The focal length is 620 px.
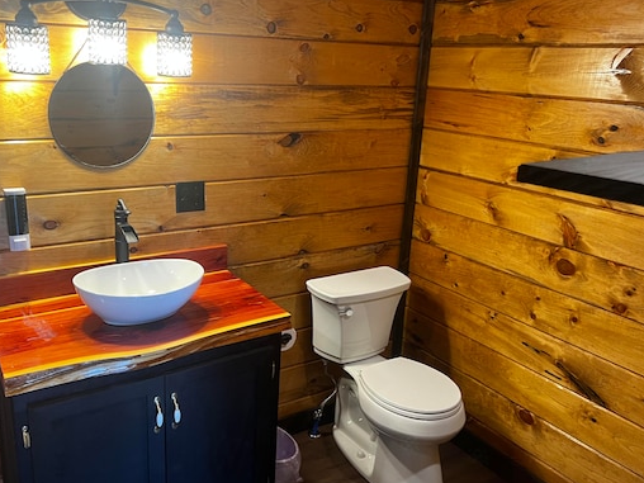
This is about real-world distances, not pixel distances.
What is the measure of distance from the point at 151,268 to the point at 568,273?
146cm

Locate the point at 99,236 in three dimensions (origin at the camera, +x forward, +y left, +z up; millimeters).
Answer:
(2045, 747, 17)

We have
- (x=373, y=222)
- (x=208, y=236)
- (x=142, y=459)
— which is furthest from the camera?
(x=373, y=222)

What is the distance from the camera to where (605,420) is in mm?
2171

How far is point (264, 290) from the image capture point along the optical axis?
250 centimetres

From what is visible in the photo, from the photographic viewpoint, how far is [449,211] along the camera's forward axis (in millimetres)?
2665

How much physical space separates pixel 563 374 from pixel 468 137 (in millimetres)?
982

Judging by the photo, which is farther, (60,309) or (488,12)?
(488,12)

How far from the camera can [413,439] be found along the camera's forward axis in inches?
86.8

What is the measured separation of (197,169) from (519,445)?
1.68 metres

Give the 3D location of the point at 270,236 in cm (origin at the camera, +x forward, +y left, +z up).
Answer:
(246, 21, 2)

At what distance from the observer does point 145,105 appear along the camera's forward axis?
202 cm

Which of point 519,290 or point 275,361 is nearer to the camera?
point 275,361

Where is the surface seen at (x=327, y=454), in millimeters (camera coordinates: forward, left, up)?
(2666, -24, -921)

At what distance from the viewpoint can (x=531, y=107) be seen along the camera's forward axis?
228cm

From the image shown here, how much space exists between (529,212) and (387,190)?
67cm

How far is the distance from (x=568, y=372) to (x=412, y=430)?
61 cm

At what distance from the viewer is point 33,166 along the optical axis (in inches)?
73.6

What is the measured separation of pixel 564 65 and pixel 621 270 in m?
0.72

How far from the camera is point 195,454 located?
6.26 feet

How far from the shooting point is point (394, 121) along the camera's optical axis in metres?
2.69

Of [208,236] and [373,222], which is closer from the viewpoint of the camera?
[208,236]

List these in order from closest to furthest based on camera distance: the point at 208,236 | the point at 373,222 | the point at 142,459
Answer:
the point at 142,459
the point at 208,236
the point at 373,222
